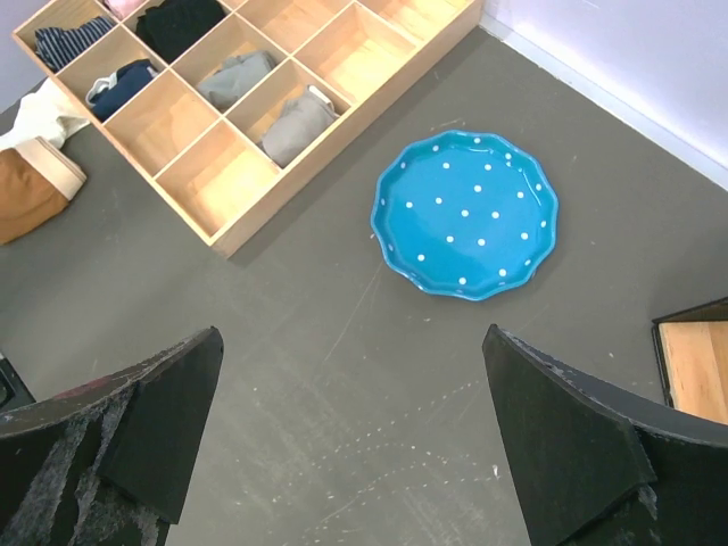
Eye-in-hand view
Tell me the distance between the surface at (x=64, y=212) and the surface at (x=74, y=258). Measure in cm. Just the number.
6.9

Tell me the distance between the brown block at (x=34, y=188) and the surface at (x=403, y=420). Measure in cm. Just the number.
51.9

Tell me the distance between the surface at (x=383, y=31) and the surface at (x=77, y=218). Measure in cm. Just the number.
44.9

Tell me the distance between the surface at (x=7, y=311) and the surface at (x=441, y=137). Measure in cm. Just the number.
55.9

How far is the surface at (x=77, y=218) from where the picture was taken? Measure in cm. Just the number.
55.9

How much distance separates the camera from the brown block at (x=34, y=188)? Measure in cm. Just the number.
54.0

